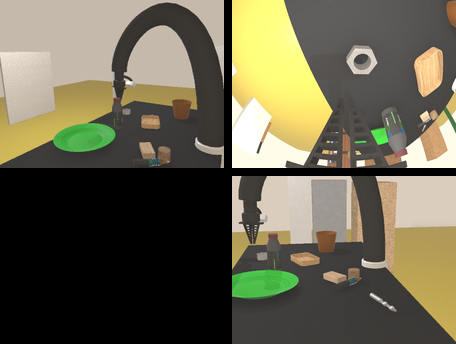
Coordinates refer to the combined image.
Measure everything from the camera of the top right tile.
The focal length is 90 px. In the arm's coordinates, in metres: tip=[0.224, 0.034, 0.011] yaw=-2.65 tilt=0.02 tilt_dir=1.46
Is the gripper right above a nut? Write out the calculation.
Nut: pixel (364, 66)
Going straight down, the gripper lands at: (346, 72)
Error right in the image ~ 0.028 m
Error up in the image ~ 0.017 m
Image right, in the arm's axes = (cos(yaw), sin(yaw)) = (cos(-2.65), sin(-2.65)) = (-0.882, -0.472)
Image up, in the arm's axes = (-sin(yaw), cos(yaw)) = (0.472, -0.882)
Move = error right * image right + error up * image up = 0.028 * (-0.882, -0.472) + 0.017 * (0.472, -0.882) = (-0.017, -0.028) m
Goal = tip + move = (0.224, 0.034) + (-0.017, -0.028) = (0.207, 0.006) m
Length of the move = sqrt((-0.017)**2 + (-0.028)**2) = 0.033 m
Lined up (within 0.02 m)? 0.033 >= 0.02, so no
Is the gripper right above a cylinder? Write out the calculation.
Cylinder: pixel (434, 114)
Going straight down, the gripper lands at: (346, 72)
Error right in the image ~ 0.367 m
Error up in the image ~ -0.174 m
Image right, in the arm's axes = (cos(yaw), sin(yaw)) = (cos(-2.65), sin(-2.65)) = (-0.882, -0.472)
Image up, in the arm's axes = (-sin(yaw), cos(yaw)) = (0.472, -0.882)
Move = error right * image right + error up * image up = 0.367 * (-0.882, -0.472) + (-0.174) * (0.472, -0.882) = (-0.406, -0.020) m
Goal = tip + move = (0.224, 0.034) + (-0.406, -0.020) = (-0.182, 0.014) m
Length of the move = sqrt((-0.406)**2 + (-0.020)**2) = 0.406 m
Lined up (within 0.02 m)? 0.406 >= 0.02, so no
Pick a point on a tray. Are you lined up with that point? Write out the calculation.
Tray: pixel (429, 70)
Going straight down, the gripper lands at: (346, 72)
Error right in the image ~ 0.188 m
Error up in the image ~ 0.012 m
Image right, in the arm's axes = (cos(yaw), sin(yaw)) = (cos(-2.65), sin(-2.65)) = (-0.882, -0.472)
Image up, in the arm's axes = (-sin(yaw), cos(yaw)) = (0.472, -0.882)
Move = error right * image right + error up * image up = 0.188 * (-0.882, -0.472) + 0.012 * (0.472, -0.882) = (-0.160, -0.099) m
Goal = tip + move = (0.224, 0.034) + (-0.160, -0.099) = (0.064, -0.065) m
Length of the move = sqrt((-0.160)**2 + (-0.099)**2) = 0.188 m
Lined up (within 0.02 m)? 0.188 >= 0.02, so no
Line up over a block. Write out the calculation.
Block: pixel (425, 116)
Going straight down, the gripper lands at: (346, 72)
Error right in the image ~ 0.299 m
Error up in the image ~ -0.169 m
Image right, in the arm's axes = (cos(yaw), sin(yaw)) = (cos(-2.65), sin(-2.65)) = (-0.882, -0.472)
Image up, in the arm's axes = (-sin(yaw), cos(yaw)) = (0.472, -0.882)
Move = error right * image right + error up * image up = 0.299 * (-0.882, -0.472) + (-0.169) * (0.472, -0.882) = (-0.343, 0.008) m
Goal = tip + move = (0.224, 0.034) + (-0.343, 0.008) = (-0.119, 0.042) m
Length of the move = sqrt((-0.343)**2 + 0.008**2) = 0.343 m
Lined up already (within 0.02 m)? 0.343 >= 0.02, so no
